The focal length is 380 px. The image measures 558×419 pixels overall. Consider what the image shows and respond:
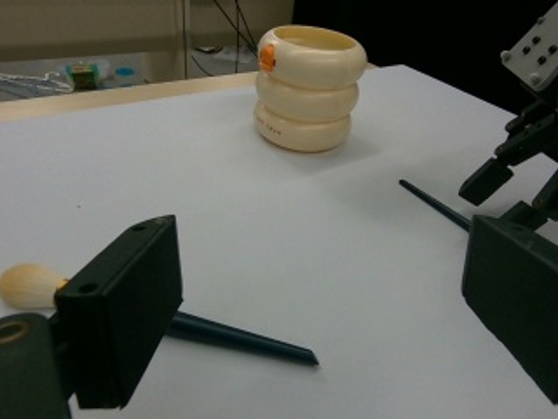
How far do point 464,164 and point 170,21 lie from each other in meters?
1.511

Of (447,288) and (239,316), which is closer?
(239,316)

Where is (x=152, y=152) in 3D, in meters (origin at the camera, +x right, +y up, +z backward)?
(-0.116, 0.052, -0.351)

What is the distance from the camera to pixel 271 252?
26.5 centimetres

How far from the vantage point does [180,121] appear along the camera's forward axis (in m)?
0.404

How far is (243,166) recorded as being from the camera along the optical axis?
1.140 feet

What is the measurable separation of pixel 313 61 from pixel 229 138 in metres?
0.117

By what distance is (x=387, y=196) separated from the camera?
1.095ft

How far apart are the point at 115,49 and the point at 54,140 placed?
1363 mm

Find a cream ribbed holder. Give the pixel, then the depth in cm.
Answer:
(307, 86), 32.9 cm

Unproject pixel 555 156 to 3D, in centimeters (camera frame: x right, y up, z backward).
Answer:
(20.8, 4.0, -27.5)

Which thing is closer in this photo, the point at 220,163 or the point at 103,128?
the point at 220,163

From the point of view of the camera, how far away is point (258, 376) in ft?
0.639

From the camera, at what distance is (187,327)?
20.3 cm

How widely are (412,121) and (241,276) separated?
330 millimetres

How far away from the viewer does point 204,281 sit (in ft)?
0.785

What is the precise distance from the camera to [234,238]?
10.76 inches

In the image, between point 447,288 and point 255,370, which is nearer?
point 255,370
